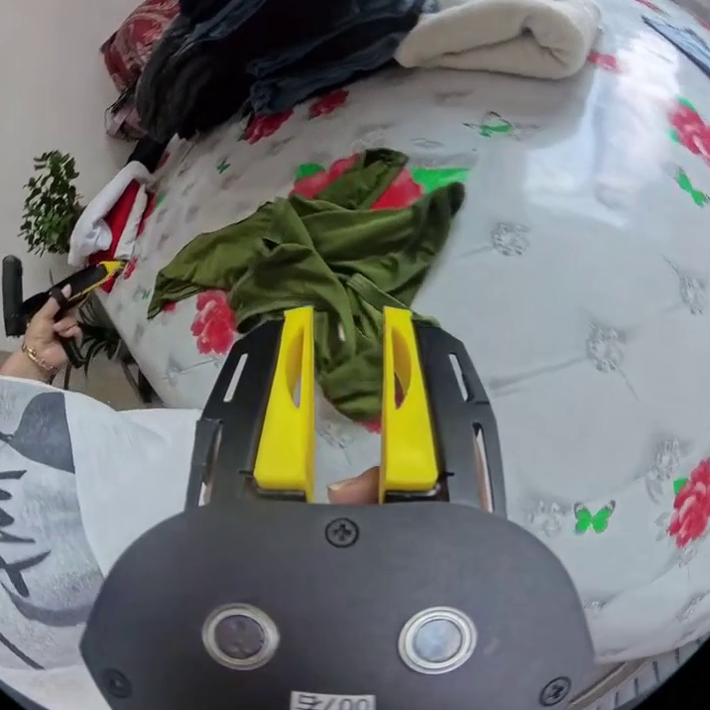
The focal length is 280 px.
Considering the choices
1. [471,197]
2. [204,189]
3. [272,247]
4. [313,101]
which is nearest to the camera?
[471,197]

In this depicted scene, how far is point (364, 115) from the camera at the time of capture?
350 millimetres

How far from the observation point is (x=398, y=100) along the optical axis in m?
0.33

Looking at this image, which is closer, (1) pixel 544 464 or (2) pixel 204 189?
(1) pixel 544 464

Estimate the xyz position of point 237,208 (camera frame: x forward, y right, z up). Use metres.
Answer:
(0.443, -0.219, 0.270)

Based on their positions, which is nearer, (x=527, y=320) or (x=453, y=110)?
(x=527, y=320)

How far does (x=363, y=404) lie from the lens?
0.27m

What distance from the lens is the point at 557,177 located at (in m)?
0.22

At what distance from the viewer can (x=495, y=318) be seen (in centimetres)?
23.8

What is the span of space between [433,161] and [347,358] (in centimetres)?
26.4

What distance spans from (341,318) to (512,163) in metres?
0.27

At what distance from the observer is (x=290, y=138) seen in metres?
0.42

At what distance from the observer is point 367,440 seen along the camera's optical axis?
0.27 metres

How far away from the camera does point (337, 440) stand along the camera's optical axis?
0.28 meters

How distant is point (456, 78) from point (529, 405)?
0.47 metres

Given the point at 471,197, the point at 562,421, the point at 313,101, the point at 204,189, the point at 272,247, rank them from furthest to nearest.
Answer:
the point at 204,189
the point at 313,101
the point at 272,247
the point at 471,197
the point at 562,421

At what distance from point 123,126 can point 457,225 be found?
5.883 feet

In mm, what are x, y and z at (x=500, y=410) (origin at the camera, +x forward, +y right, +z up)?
(226, 127, -50)

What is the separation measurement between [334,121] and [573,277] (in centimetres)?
44.7

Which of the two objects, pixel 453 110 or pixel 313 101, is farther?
pixel 313 101

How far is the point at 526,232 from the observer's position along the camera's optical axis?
23.1 centimetres

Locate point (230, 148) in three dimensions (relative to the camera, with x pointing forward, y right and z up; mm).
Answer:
(522, -306, 507)

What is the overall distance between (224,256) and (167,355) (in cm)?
23.1
